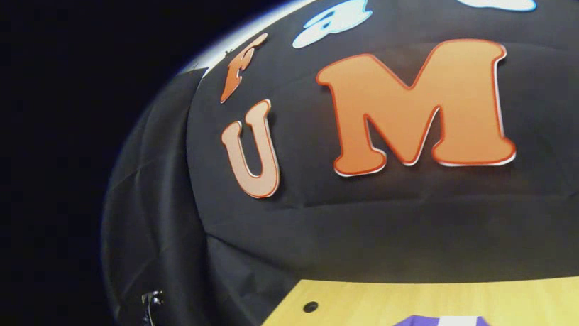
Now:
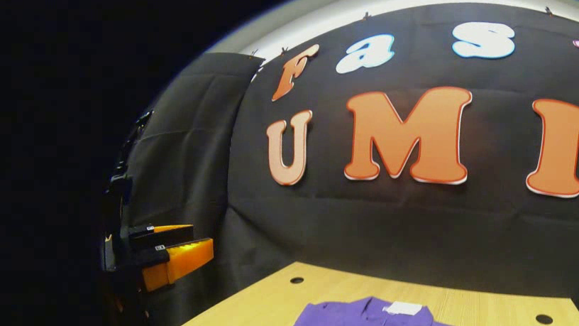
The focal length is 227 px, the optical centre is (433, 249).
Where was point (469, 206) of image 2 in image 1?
[518, 191]
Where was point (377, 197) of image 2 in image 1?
[389, 195]
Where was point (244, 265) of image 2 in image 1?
[247, 294]
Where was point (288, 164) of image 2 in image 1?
[257, 172]
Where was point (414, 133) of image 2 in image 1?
[430, 100]
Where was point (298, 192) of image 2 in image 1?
[280, 203]
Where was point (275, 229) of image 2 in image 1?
[268, 250]
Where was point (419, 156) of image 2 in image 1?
[443, 132]
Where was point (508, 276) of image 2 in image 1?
[559, 263]
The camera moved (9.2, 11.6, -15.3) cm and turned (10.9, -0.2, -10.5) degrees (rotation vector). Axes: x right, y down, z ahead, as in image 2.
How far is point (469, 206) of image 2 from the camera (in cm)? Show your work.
Same point in image 1: (518, 191)
Lens distortion: too large to triangulate
Estimated depth ≈ 60.5 cm
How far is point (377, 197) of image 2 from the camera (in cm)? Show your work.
Same point in image 1: (389, 195)
Lens distortion: too large to triangulate
Estimated depth ≈ 64.7 cm
